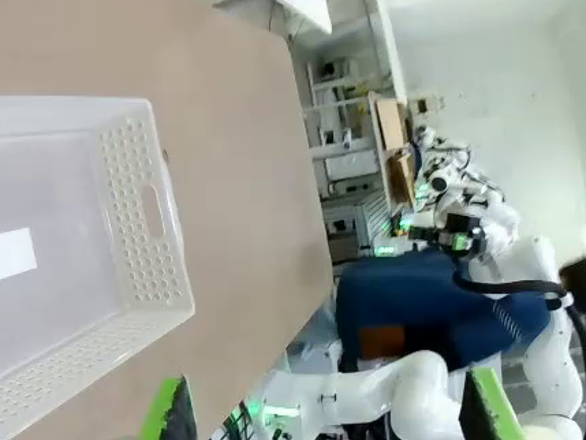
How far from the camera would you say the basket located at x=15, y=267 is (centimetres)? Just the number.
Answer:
36.0
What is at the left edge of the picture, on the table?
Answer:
It is a white plastic basket with holes in its sides.
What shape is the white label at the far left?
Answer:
Roughly rectangular
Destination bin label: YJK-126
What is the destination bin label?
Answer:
The destination bin label is YJK-126.
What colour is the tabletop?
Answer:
Tan
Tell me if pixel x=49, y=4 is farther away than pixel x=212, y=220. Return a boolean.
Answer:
false
